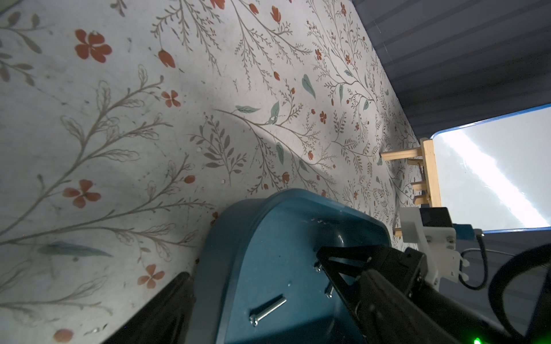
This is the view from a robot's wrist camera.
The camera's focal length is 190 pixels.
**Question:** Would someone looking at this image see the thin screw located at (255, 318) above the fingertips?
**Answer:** no

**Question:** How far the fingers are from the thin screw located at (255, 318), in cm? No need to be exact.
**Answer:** 10

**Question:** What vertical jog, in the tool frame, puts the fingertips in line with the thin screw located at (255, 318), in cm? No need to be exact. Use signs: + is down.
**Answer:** 10

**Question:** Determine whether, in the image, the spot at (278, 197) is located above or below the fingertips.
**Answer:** above

